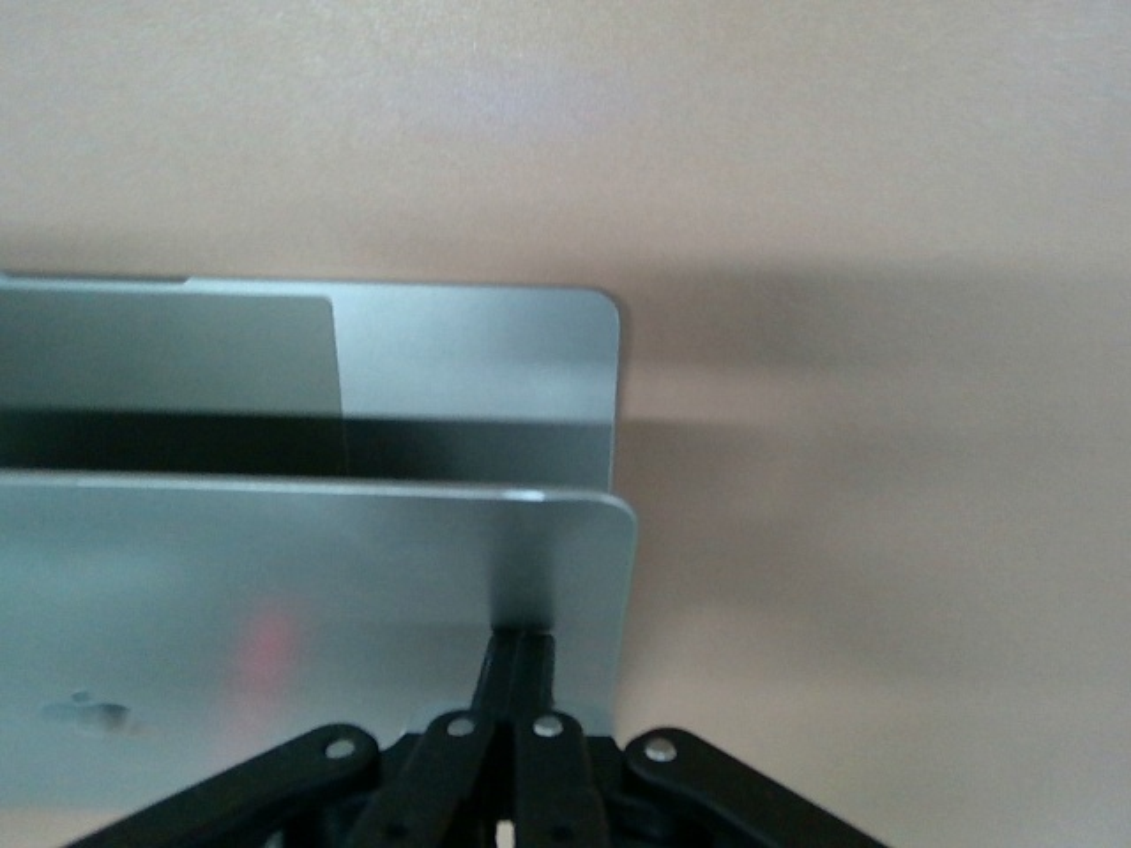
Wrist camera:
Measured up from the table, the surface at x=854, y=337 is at 0mm.
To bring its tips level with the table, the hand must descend 73mm.
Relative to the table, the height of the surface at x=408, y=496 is 79mm.
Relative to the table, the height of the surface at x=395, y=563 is 75mm.
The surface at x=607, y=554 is 77mm above the table.
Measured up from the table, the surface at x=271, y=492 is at 78mm.
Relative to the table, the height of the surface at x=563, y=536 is 78mm.
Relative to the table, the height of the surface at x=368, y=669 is 66mm.
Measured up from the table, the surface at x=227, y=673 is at 63mm.
